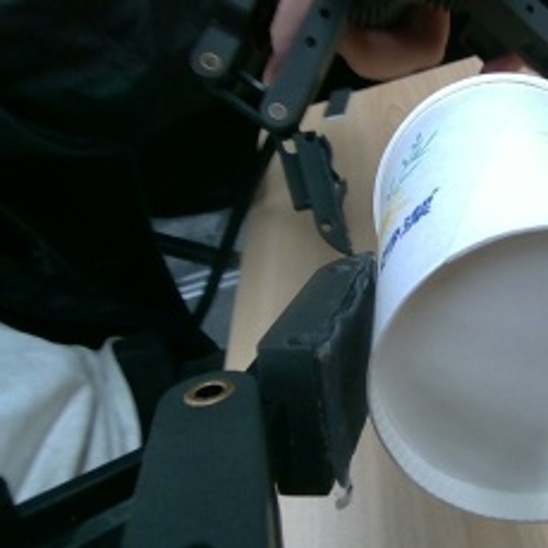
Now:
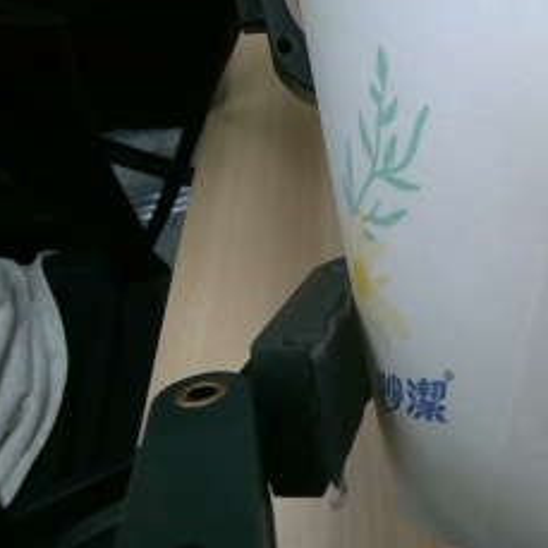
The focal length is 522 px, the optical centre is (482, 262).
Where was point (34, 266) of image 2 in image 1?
[104, 351]
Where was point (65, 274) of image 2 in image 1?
[131, 356]
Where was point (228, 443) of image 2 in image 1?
on the gripper
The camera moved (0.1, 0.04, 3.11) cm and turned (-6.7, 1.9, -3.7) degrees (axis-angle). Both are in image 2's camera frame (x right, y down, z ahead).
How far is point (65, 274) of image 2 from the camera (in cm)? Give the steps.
Match in image 1: (131, 356)
Lens distortion: small
With the camera's turn undone = (131, 356) rotated by (6.7, -1.9, 3.7) degrees = (106, 272)
Parallax in x = 106 − 65 = 41 px
Pixels from centre = 106 − 482 = -376 px
Depth = (focal length × move right − pixels from centre × move ahead) / parallax = (522 × 0.1 − (-376) × 3.11) / 41 = (52.2 − (-1169.36)) / 41 = 1221.56 / 41 = 29.8 cm
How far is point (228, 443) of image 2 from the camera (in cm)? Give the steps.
Match in image 1: it moves with the camera, so can't triangulate
Estimated depth ≈ 5.5 cm
